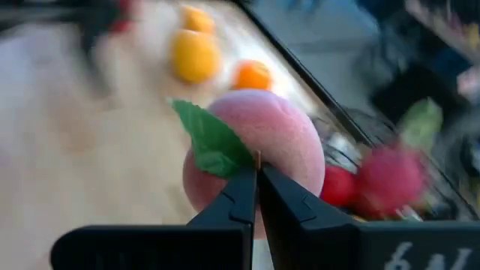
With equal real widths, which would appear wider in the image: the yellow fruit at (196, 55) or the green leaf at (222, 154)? The green leaf
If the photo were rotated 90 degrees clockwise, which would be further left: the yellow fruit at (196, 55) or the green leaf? The green leaf
